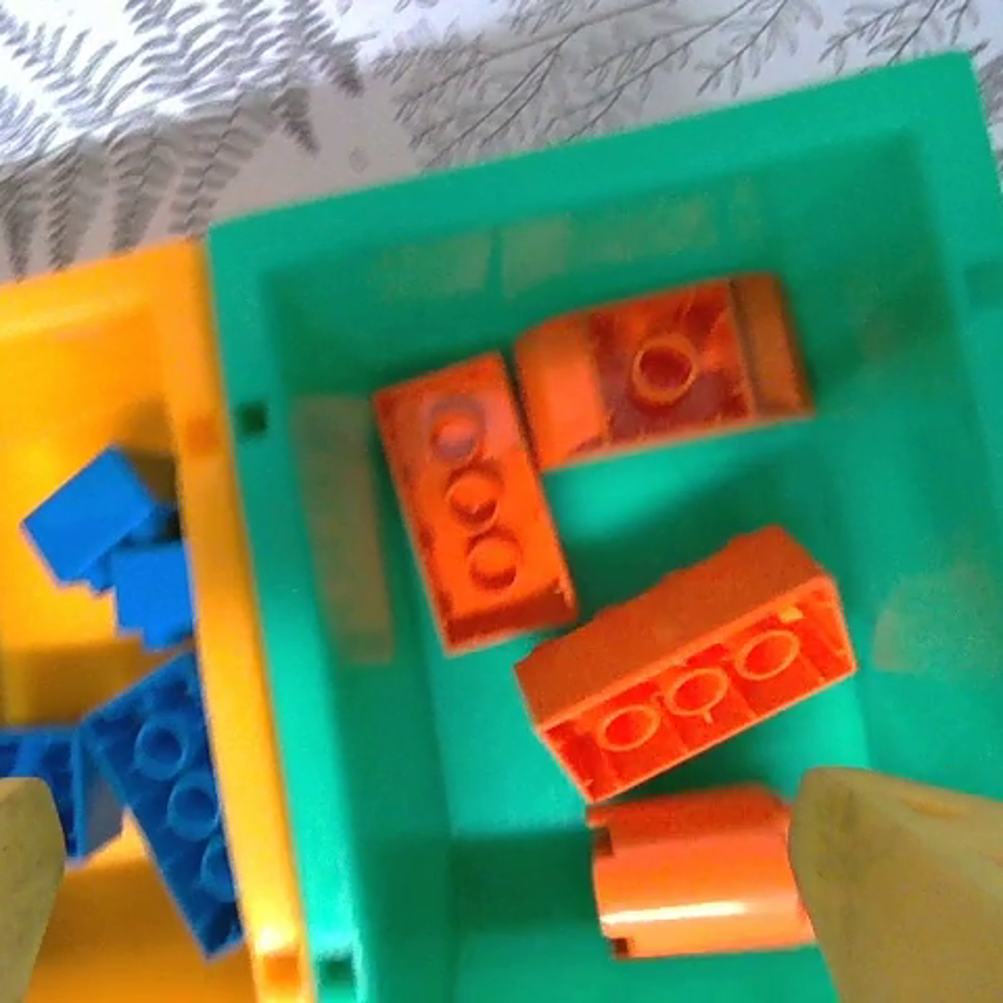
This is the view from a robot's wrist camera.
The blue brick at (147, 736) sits 0.193 m from the camera.
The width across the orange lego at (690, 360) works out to 0.031 m.
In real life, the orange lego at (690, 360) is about 0.058 m long.
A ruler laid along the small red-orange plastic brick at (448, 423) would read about 0.063 m.
